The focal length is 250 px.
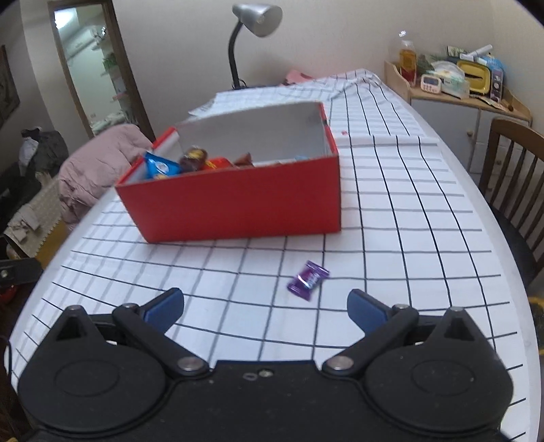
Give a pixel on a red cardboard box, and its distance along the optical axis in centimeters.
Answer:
[237, 203], 28.1 centimeters

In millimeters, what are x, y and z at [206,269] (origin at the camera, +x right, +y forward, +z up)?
(-74, 299, -47)

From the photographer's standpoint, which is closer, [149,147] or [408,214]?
[408,214]

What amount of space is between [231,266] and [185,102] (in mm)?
1173

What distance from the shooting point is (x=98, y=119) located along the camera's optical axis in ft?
10.48

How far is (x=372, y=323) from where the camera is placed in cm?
10.0

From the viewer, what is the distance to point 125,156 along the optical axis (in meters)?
1.03

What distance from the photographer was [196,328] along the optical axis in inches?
9.49

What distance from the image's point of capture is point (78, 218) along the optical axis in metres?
1.00

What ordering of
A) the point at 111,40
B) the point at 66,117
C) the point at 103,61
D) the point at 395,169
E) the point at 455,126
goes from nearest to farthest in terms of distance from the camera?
the point at 395,169 → the point at 455,126 → the point at 66,117 → the point at 111,40 → the point at 103,61

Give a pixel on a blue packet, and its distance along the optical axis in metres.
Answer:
(159, 165), 0.324 metres

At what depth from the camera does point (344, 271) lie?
0.857 ft

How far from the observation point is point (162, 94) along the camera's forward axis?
1.13m

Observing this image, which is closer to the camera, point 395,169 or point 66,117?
point 395,169

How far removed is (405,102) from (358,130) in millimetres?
322

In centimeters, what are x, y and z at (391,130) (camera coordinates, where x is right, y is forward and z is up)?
(28.7, 50.0, 23.2)

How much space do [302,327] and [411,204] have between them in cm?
23.2

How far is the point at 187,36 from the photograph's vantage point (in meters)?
0.89

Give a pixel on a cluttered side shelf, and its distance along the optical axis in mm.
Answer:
[456,81], 576 mm

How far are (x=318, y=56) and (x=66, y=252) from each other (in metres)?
1.13
